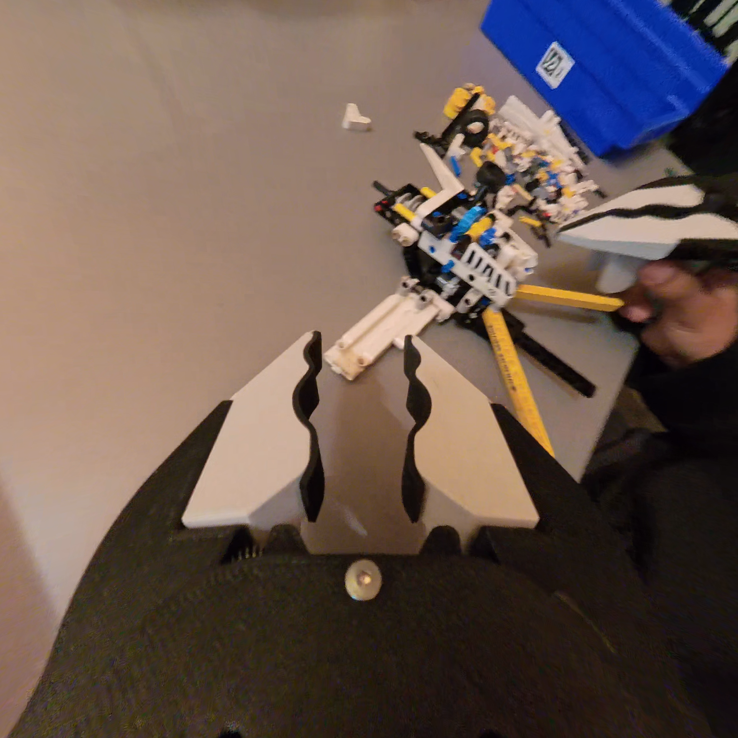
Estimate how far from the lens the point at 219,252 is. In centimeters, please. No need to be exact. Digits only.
20
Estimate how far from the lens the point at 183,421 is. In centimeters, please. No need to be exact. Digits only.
16
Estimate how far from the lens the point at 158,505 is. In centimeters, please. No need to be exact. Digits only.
6
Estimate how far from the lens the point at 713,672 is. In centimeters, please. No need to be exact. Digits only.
16
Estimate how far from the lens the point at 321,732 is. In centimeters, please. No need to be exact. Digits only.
4
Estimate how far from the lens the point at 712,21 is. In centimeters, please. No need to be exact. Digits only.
230
